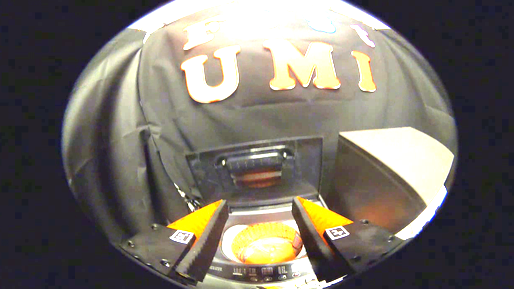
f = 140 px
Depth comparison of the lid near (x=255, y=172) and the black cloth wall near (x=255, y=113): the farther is the black cloth wall.
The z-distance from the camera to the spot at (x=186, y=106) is 659mm.
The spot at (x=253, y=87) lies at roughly 582mm from the camera.
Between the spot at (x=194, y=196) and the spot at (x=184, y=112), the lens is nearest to the spot at (x=184, y=112).
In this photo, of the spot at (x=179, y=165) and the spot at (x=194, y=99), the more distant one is the spot at (x=179, y=165).
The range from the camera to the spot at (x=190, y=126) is 703mm.
